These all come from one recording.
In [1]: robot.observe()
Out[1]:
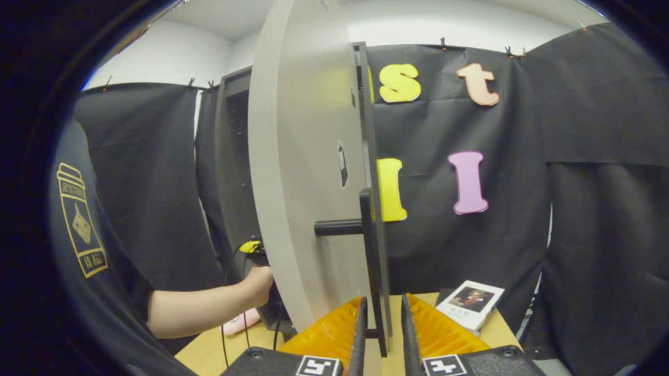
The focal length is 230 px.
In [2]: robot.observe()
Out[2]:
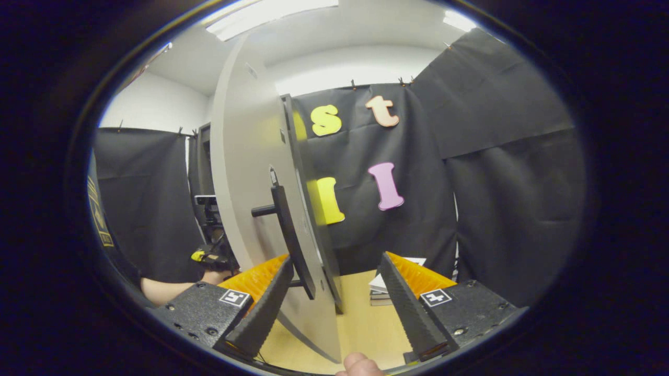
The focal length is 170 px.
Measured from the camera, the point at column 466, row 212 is 815 mm away.
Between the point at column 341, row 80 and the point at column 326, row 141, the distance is 693 mm.
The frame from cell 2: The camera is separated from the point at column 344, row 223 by 925 mm.
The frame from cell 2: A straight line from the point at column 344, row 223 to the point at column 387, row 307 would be 560 mm long.
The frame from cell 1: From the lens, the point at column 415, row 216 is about 864 mm away.
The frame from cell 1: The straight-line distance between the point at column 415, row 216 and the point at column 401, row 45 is 1046 mm.
